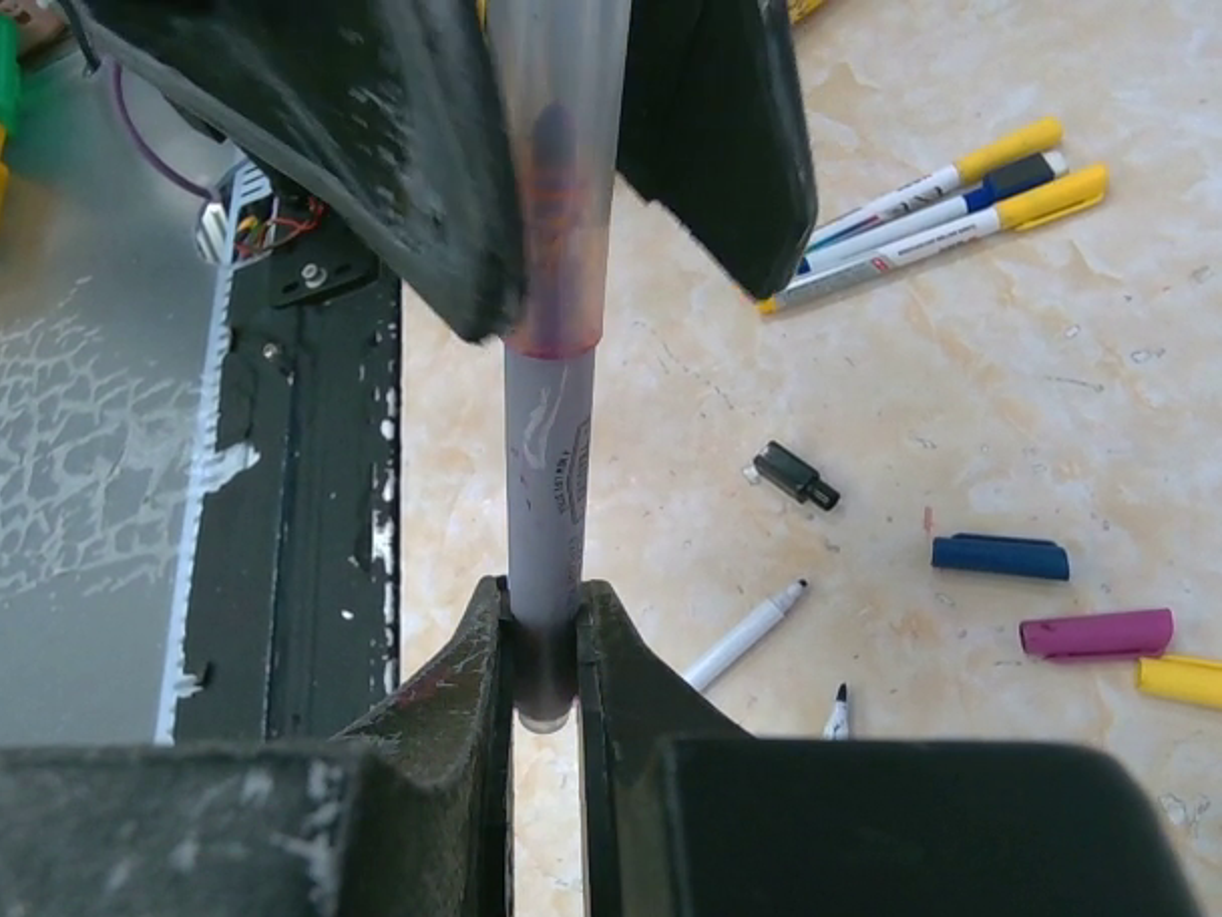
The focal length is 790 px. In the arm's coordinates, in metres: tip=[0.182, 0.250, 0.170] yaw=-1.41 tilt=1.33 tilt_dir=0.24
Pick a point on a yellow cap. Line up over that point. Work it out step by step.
Yellow cap: pixel (1042, 135)
Spot straight below the gripper: (708, 724)
Gap right in the image: about 0.158 m
Gap up in the image: about 0.222 m
Image right, in the arm's axes = (cos(yaw), sin(yaw)) = (cos(-1.41), sin(-1.41)) = (0.160, -0.987)
Image up, in the arm's axes = (-sin(yaw), cos(yaw)) = (0.987, 0.160)
Move = gap right * image right + gap up * image up = 0.158 * (0.160, -0.987) + 0.222 * (0.987, 0.160) = (0.244, -0.120) m
Target = tip + move = (0.182, 0.250) + (0.244, -0.120) = (0.426, 0.130) m
Distance to move = sqrt(0.244^2 + (-0.120)^2) = 0.272 m
Lined up to begin with (within 0.02 m)? 0.272 >= 0.02, so no
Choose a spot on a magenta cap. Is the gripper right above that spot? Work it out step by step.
Magenta cap: pixel (1130, 634)
Spot straight below the gripper: (708, 724)
Gap right in the image: about 0.135 m
Gap up in the image: about 0.017 m
Image right, in the arm's axes = (cos(yaw), sin(yaw)) = (cos(-1.41), sin(-1.41)) = (0.160, -0.987)
Image up, in the arm's axes = (-sin(yaw), cos(yaw)) = (0.987, 0.160)
Move = gap right * image right + gap up * image up = 0.135 * (0.160, -0.987) + 0.017 * (0.987, 0.160) = (0.038, -0.131) m
Target = tip + move = (0.182, 0.250) + (0.038, -0.131) = (0.220, 0.119) m
Distance to move = sqrt(0.038^2 + (-0.131)^2) = 0.136 m
Lined up (within 0.02 m)? 0.136 >= 0.02, so no
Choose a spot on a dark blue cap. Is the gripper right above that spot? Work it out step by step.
Dark blue cap: pixel (965, 552)
Spot straight below the gripper: (708, 724)
Gap right in the image: about 0.095 m
Gap up in the image: about 0.049 m
Image right, in the arm's axes = (cos(yaw), sin(yaw)) = (cos(-1.41), sin(-1.41)) = (0.160, -0.987)
Image up, in the arm's axes = (-sin(yaw), cos(yaw)) = (0.987, 0.160)
Move = gap right * image right + gap up * image up = 0.095 * (0.160, -0.987) + 0.049 * (0.987, 0.160) = (0.064, -0.086) m
Target = tip + move = (0.182, 0.250) + (0.064, -0.086) = (0.246, 0.164) m
Distance to move = sqrt(0.064^2 + (-0.086)^2) = 0.107 m
Lined up (within 0.02 m)? 0.107 >= 0.02, so no
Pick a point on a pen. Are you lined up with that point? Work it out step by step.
Pen: pixel (1082, 190)
Spot straight below the gripper: (708, 724)
Gap right in the image: about 0.165 m
Gap up in the image: about 0.190 m
Image right, in the arm's axes = (cos(yaw), sin(yaw)) = (cos(-1.41), sin(-1.41)) = (0.160, -0.987)
Image up, in the arm's axes = (-sin(yaw), cos(yaw)) = (0.987, 0.160)
Move = gap right * image right + gap up * image up = 0.165 * (0.160, -0.987) + 0.190 * (0.987, 0.160) = (0.214, -0.132) m
Target = tip + move = (0.182, 0.250) + (0.214, -0.132) = (0.396, 0.118) m
Distance to move = sqrt(0.214^2 + (-0.132)^2) = 0.251 m
Lined up (within 0.02 m)? 0.251 >= 0.02, so no
